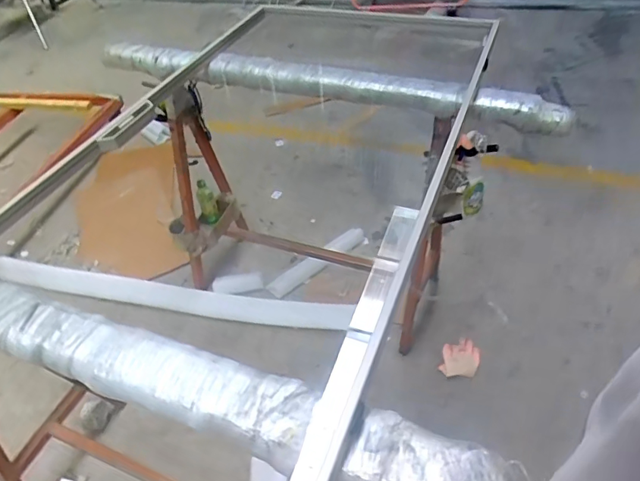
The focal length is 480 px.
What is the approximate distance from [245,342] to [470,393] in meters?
0.764

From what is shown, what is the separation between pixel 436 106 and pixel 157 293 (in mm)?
1211

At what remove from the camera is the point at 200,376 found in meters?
0.600

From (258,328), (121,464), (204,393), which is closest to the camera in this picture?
(204,393)

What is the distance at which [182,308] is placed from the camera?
1.736 metres

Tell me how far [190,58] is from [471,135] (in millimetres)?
776

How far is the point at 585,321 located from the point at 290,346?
1050mm

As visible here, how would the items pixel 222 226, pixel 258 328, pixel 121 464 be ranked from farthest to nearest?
1. pixel 222 226
2. pixel 258 328
3. pixel 121 464

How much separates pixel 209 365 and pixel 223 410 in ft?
0.224

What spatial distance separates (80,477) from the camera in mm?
1354

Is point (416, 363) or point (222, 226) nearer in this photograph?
point (416, 363)

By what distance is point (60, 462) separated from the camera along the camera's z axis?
1330mm

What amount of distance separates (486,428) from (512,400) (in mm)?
123

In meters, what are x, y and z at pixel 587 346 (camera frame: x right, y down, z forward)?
(0.904, 0.358, 1.603)

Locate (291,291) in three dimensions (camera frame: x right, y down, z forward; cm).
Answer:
(-10.7, 19.2, 179.2)

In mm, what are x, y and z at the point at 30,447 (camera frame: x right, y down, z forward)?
(-740, 529, 1212)

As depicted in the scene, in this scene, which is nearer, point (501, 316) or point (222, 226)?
point (501, 316)

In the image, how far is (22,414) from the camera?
1.567 m

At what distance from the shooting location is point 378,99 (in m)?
1.168

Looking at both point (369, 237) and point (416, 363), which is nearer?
point (416, 363)

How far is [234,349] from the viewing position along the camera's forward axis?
1662 mm

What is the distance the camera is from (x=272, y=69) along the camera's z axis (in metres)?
1.159

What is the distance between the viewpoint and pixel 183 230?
1666 millimetres
